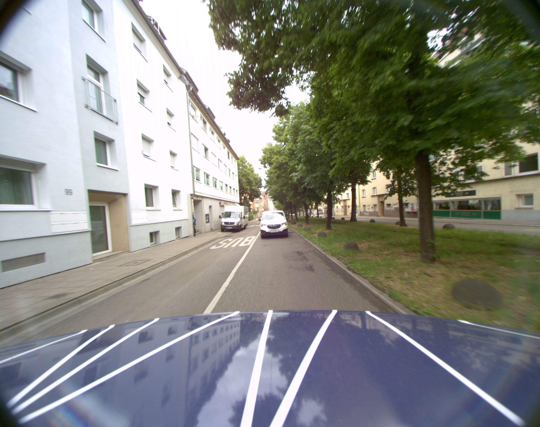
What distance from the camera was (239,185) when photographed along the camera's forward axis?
3720 centimetres

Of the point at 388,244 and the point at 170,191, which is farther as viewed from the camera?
the point at 170,191

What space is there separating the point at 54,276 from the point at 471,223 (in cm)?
2488

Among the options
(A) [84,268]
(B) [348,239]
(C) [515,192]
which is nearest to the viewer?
(A) [84,268]

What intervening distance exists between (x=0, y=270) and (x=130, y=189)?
200 inches

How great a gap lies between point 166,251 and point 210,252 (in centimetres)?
224

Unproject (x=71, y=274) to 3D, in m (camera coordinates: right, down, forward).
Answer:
(-6.56, 1.94, 6.22)

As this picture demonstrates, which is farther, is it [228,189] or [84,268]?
[228,189]

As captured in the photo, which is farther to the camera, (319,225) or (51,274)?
(319,225)

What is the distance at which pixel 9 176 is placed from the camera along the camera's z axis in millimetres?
5467

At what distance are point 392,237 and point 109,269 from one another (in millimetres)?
11467

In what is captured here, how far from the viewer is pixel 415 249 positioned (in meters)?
6.09

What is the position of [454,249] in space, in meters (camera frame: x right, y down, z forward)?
(5.54, 1.03, 5.73)

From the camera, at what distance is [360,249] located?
284 inches

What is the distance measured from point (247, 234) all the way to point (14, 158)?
41.4 ft

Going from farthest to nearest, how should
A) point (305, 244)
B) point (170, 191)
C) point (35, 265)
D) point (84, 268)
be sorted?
1. point (170, 191)
2. point (305, 244)
3. point (84, 268)
4. point (35, 265)

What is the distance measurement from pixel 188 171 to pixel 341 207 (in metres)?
44.1

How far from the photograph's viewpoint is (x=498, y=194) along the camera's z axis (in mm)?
15498

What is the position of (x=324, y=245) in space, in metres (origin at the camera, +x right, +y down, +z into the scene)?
(2.31, 1.28, 8.23)

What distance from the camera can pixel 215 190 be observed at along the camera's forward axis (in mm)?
21861

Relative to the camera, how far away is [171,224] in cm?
1279

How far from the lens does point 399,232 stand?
33.2 feet

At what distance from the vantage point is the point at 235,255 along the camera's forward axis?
832 cm
